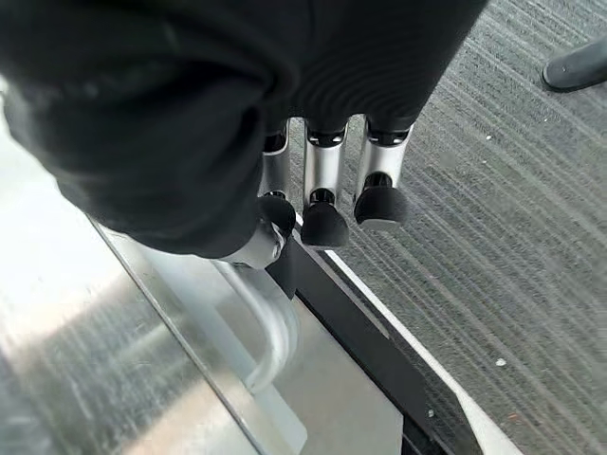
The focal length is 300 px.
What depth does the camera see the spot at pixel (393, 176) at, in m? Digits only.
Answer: 0.134
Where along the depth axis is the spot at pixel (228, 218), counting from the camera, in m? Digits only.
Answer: 0.078
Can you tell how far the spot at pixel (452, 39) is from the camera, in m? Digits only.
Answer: 0.066
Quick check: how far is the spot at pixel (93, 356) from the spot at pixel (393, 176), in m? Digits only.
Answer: 0.151
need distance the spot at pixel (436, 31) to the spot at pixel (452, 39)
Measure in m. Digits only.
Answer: 0.006
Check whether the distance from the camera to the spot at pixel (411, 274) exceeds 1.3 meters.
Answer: no
